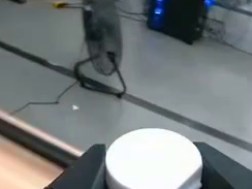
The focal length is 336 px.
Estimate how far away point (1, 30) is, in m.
2.622
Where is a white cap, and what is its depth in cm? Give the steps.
Location: (153, 174)
Opposite edges: (109, 188), (199, 188)
Size in the image = 199 - 109 = 90 px
Physical size ≈ 2.4 cm
Depth = focal length * physical size / size in the image = 336 * 2.4 / 90 = 9.0 cm
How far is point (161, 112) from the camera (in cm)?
200.9
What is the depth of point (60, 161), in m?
0.464
